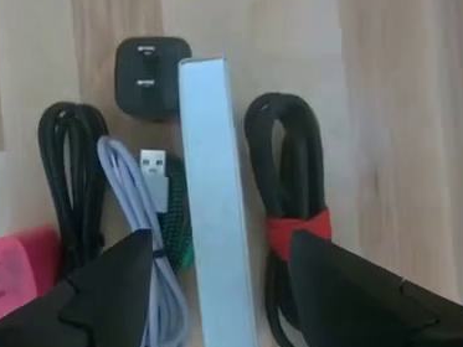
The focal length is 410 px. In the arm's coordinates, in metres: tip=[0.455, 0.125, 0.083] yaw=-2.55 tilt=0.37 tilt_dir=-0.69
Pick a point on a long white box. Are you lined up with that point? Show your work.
Long white box: at (222, 247)
Where the gripper would land: (223, 236)
Error right in the picture: about 0.000 m
Error up in the picture: about -0.004 m
Picture right, in the arm's axes = (cos(yaw), sin(yaw)) = (cos(-2.55), sin(-2.55)) = (-0.830, -0.558)
Picture up, in the arm's axes = (-sin(yaw), cos(yaw)) = (0.558, -0.830)
Move = error right * picture right + error up * picture up = 0.000 * (-0.830, -0.558) + (-0.004) * (0.558, -0.830) = (-0.002, 0.003) m
New position = tip + move = (0.455, 0.125) + (-0.002, 0.003) = (0.453, 0.128) m
Length of the move = sqrt((-0.002)^2 + 0.003^2) = 0.004 m
Lined up (within 0.02 m)? 0.004 < 0.02, so yes
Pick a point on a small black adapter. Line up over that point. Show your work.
Small black adapter: at (153, 76)
Where the gripper would land: (223, 236)
Error right in the picture: about -0.029 m
Error up in the picture: about 0.058 m
Picture right, in the arm's axes = (cos(yaw), sin(yaw)) = (cos(-2.55), sin(-2.55)) = (-0.830, -0.558)
Picture up, in the arm's axes = (-sin(yaw), cos(yaw)) = (0.558, -0.830)
Move = error right * picture right + error up * picture up = -0.029 * (-0.830, -0.558) + 0.058 * (0.558, -0.830) = (0.056, -0.032) m
New position = tip + move = (0.455, 0.125) + (0.056, -0.032) = (0.511, 0.093) m
Length of the move = sqrt(0.056^2 + (-0.032)^2) = 0.064 m
Lined up before moving (within 0.02 m)? 0.064 >= 0.02, so no
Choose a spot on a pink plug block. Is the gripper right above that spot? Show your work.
Pink plug block: at (8, 274)
Where the gripper would land: (223, 236)
Error right in the picture: about -0.094 m
Error up in the picture: about -0.026 m
Picture right, in the arm's axes = (cos(yaw), sin(yaw)) = (cos(-2.55), sin(-2.55)) = (-0.830, -0.558)
Picture up, in the arm's axes = (-sin(yaw), cos(yaw)) = (0.558, -0.830)
Move = error right * picture right + error up * picture up = -0.094 * (-0.830, -0.558) + (-0.026) * (0.558, -0.830) = (0.064, 0.074) m
New position = tip + move = (0.455, 0.125) + (0.064, 0.074) = (0.519, 0.199) m
Length of the move = sqrt(0.064^2 + 0.074^2) = 0.098 m
Lined up (within 0.02 m)? 0.098 >= 0.02, so no
